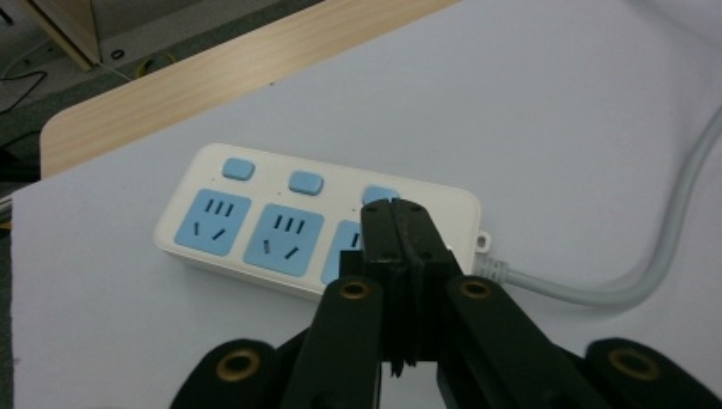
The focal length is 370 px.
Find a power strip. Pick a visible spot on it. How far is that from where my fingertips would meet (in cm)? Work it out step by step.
Where the fingertips would meet: pixel (392, 229), depth ~ 11.4 cm
Power strip: pixel (256, 224), depth ~ 19.2 cm
Forward = object depth - fingertip depth = 19.2 - 11.4 = 7.8 cm
Right of the fingertips ~ -6.4 cm
Down from the fingertips ~ 0.2 cm
Distance = sqrt(forward**2 + right**2 + down**2) = sqrt(7.8**2 + (-6.4)**2 + 0.2**2) = 10.1 cm
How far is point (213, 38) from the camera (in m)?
1.371
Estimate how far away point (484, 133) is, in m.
0.239
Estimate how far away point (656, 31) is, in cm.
26.6
